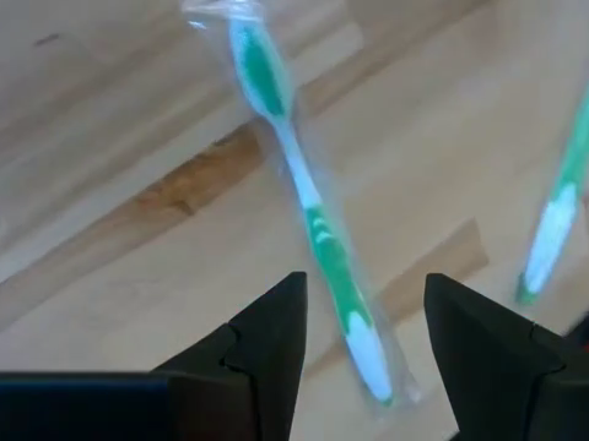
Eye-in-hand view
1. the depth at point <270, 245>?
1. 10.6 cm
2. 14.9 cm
2
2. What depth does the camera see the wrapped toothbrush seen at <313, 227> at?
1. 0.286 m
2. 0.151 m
2
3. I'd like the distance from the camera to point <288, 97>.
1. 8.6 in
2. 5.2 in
2
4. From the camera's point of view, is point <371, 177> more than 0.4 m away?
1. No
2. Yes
1
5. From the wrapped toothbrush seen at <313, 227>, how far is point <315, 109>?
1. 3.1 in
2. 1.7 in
2
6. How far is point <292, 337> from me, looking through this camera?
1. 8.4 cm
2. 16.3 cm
1
